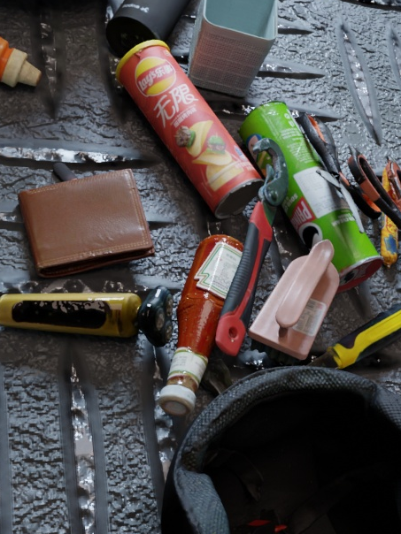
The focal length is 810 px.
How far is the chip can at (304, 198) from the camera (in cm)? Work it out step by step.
Edge pixels: (252, 111), (367, 279)
Real size across the view ≈ 23.9 cm
Size in the image = √((367 − 252)² + (279 − 111)²) = 204 px
Depth = focal length × real size ÷ size in the image = 810 × 23.9 ÷ 204 = 94.9 cm
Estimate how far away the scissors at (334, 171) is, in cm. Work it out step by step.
Edge pixels: (299, 112), (374, 221)
Real size across the view ≈ 15.1 cm
Size in the image = √((374 − 299)² + (221 − 112)²) = 132 px
Depth = focal length × real size ÷ size in the image = 810 × 15.1 ÷ 132 = 92.7 cm
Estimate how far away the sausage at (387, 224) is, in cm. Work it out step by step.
Edge pixels: (389, 165), (387, 267)
Real size across the view ≈ 12.9 cm
Size in the image = √((389 − 387)² + (267 − 165)²) = 102 px
Depth = focal length × real size ÷ size in the image = 810 × 12.9 ÷ 102 = 102.4 cm
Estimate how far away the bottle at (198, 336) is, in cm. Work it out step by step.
Edge pixels: (223, 234), (167, 414)
Real size across the view ≈ 18.9 cm
Size in the image = √((223 − 167)² + (414 − 234)²) = 189 px
Depth = focal length × real size ÷ size in the image = 810 × 18.9 ÷ 189 = 81.0 cm
